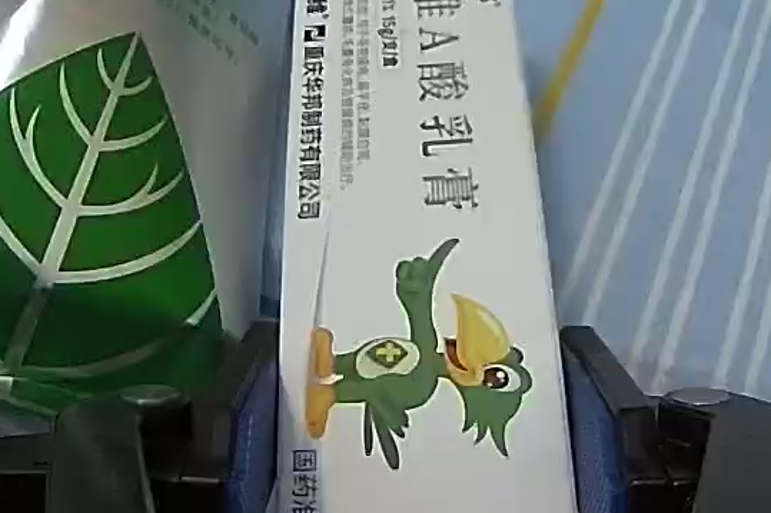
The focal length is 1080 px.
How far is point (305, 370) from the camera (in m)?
0.142
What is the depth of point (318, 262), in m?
0.153
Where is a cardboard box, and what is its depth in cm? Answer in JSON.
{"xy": [425, 450], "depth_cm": 13.3}
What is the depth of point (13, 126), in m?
0.153
